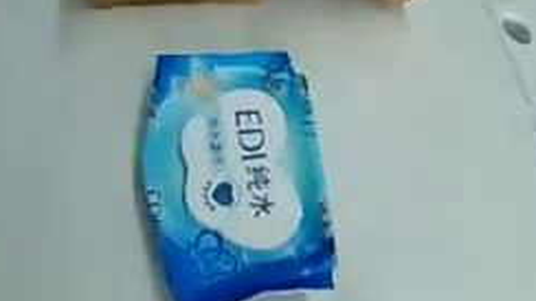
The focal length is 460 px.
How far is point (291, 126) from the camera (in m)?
0.32
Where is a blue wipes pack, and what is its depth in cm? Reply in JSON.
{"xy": [231, 157], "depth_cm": 30.5}
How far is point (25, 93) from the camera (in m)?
0.34
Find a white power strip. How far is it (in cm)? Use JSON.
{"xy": [528, 49], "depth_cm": 44.0}
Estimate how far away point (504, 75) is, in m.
0.42
